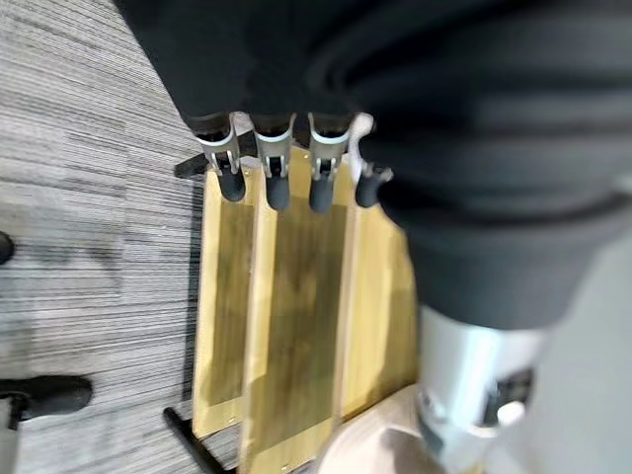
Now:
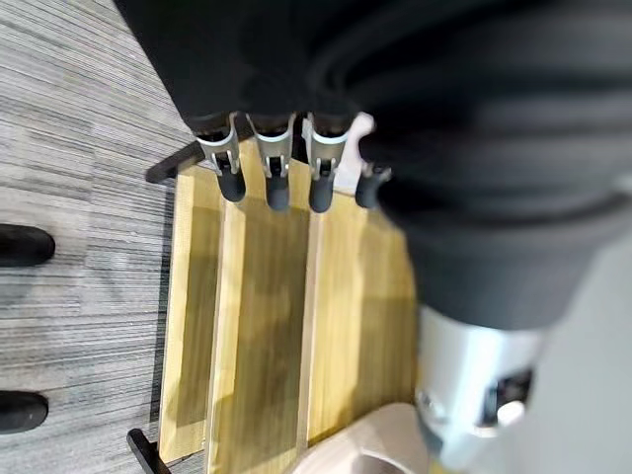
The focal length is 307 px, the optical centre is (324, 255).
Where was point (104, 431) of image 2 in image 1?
[141, 409]
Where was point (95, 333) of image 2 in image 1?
[132, 320]
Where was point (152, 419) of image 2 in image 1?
[184, 398]
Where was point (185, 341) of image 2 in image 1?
[215, 328]
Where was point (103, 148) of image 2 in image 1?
[135, 146]
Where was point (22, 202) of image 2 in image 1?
[64, 200]
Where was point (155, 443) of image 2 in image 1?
[189, 421]
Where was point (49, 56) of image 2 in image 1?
[83, 58]
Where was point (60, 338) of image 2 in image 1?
[102, 326]
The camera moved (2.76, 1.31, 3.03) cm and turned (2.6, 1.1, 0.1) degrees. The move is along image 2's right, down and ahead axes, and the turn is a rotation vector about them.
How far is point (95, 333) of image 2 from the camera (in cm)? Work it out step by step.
In image 1: (132, 320)
Lens distortion: small
Corrected for the turn = (132, 320) rotated by (-2.6, -1.1, -0.1) degrees = (122, 336)
Parallax in x = 122 − 95 = 27 px
Pixels from centre = 122 − 324 = -202 px
Depth = (focal length × move right − pixels from centre × move ahead) ÷ parallax = (307 × 2.76 − (-202) × 3.03) ÷ 27 = (847.32 − (-612.06)) ÷ 27 = 1459.38 ÷ 27 = 54.1 cm
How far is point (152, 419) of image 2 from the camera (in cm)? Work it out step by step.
In image 1: (184, 398)
Lens distortion: small
Corrected for the turn = (184, 398) rotated by (-2.6, -1.1, -0.1) degrees = (174, 417)
Parallax in x = 174 − 152 = 22 px
Pixels from centre = 174 − 324 = -150 px
Depth = (focal length × move right − pixels from centre × move ahead) ÷ parallax = (307 × 2.76 − (-150) × 3.03) ÷ 22 = (847.32 − (-454.5)) ÷ 22 = 1301.82 ÷ 22 = 59.2 cm
